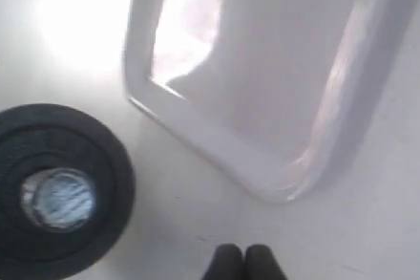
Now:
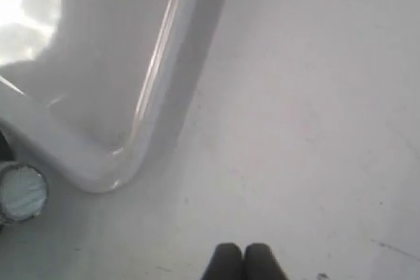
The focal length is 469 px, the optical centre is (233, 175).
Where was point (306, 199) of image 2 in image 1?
out of view
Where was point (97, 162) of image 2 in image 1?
[278, 169]
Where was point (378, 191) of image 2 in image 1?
out of view
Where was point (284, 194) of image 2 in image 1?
out of view
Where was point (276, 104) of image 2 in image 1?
out of view
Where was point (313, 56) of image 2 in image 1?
out of view
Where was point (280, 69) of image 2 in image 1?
out of view
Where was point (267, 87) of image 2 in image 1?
out of view
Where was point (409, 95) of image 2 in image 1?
out of view
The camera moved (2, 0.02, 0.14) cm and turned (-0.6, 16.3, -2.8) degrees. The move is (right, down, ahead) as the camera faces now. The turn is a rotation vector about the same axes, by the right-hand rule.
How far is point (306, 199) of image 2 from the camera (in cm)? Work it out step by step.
Same point in image 1: out of view, so can't triangulate
Estimated depth: about 15.4 cm
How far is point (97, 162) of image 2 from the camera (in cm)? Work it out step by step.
Same point in image 1: (278, 169)
Lens distortion: small
Without the rotation = (278, 169) rotated by (0.6, -16.3, 2.8) degrees = (144, 163)
Disparity in x = 144 - 97 = 47 px
Pixels from centre = 144 - 233 = -89 px
Depth = (focal length * move right - pixels from centre * move ahead) / disparity = (469 * 2 - (-89) * 0.14) / 47 = (938 - (-12.46)) / 47 = 950.46 / 47 = 20.2 cm
